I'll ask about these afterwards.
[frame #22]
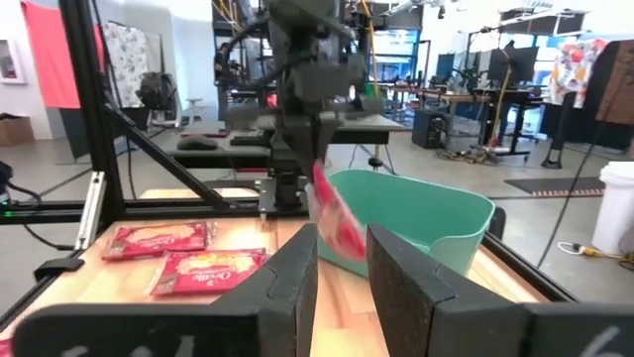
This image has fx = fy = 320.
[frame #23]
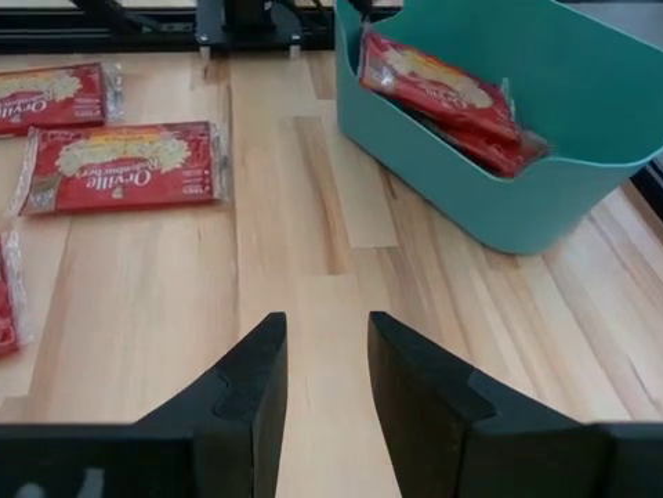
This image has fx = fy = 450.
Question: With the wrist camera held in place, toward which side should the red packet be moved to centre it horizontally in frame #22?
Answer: right

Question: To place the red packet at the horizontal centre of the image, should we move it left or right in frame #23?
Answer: right

